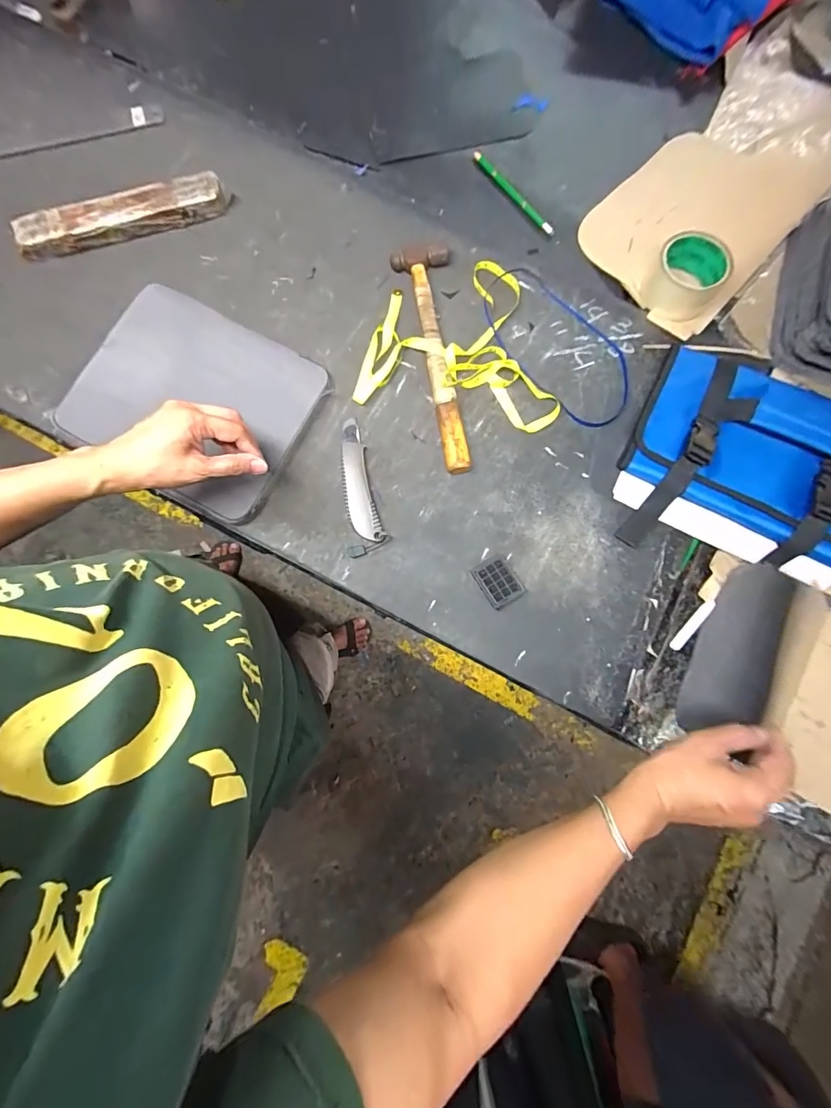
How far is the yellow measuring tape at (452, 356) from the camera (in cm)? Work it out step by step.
Edges: (352, 400), (560, 402)
True size across the line of sight ≈ 26.4 cm
Size in the image = sqrt((560 - 352)^2 + (402 - 400)^2) = 208 px
Focal length ≈ 420 px
Distance from the camera = focal length * true size / size in the image = 420 * 26.4 / 208 = 53.3 cm
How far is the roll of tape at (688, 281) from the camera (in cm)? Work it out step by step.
Edges: (706, 234), (672, 319)
True size across the line of sight ≈ 11.8 cm
Size in the image = sqrt((706 - 672)^2 + (319 - 234)^2) = 92 px
Distance from the camera = focal length * true size / size in the image = 420 * 11.8 / 92 = 53.9 cm
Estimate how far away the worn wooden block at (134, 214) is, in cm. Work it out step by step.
Edges: (14, 242), (225, 192)
True size across the line of sight ≈ 28.0 cm
Size in the image = sqrt((225 - 14)^2 + (242 - 192)^2) = 217 px
Distance from the camera = focal length * true size / size in the image = 420 * 28.0 / 217 = 54.2 cm
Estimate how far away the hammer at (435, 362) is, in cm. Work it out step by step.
Edges: (428, 246), (450, 473)
True size across the line of sight ≈ 28.9 cm
Size in the image = sqrt((450 - 428)^2 + (473 - 246)^2) = 228 px
Distance from the camera = focal length * true size / size in the image = 420 * 28.9 / 228 = 53.2 cm
